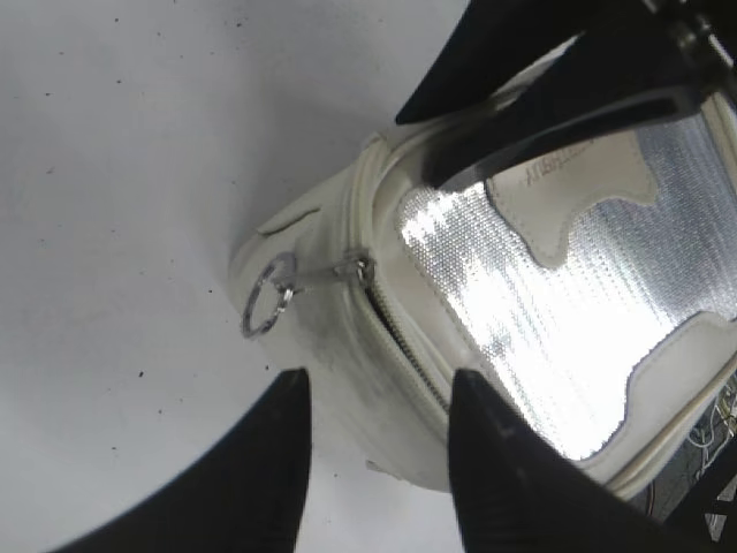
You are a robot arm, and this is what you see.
(1) Tell me the distance from the viewpoint to point [681, 408]. Use cm.
Solution: Around 21.4 centimetres.
(2) Give me the range from the camera to the zipper at [397, 334]. Use cm.
Solution: The depth is 16.3 centimetres.
(3) How far are the zipper at [397, 334] and point [408, 413] from each other? Use cm.
Solution: Straight line: 3.0 centimetres.
(4) What's the z-distance of point [686, 330] from the camera? Use cm.
Solution: Somewhere near 22.3 centimetres.
(5) Which is further off, point [408, 413] or point [238, 452]?
Solution: Point [408, 413] is farther.
